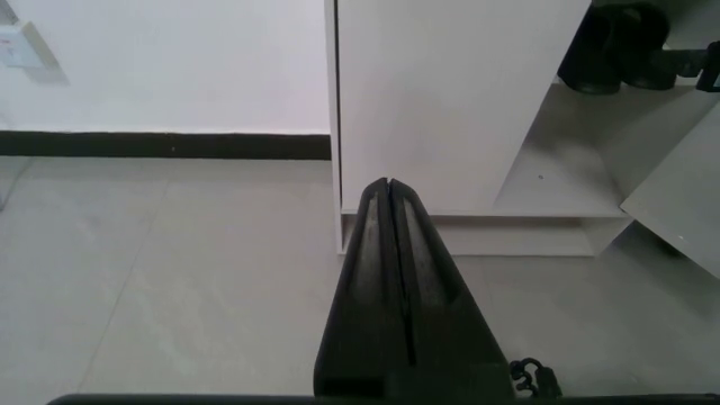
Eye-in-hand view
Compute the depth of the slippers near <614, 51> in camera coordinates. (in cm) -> 41.5cm
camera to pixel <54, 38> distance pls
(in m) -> 0.573m
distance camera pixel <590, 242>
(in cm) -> 64.2cm
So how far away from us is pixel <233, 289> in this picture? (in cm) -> 58.2cm
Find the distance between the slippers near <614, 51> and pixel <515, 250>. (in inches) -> 13.4in
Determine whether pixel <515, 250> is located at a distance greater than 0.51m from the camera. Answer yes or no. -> Yes
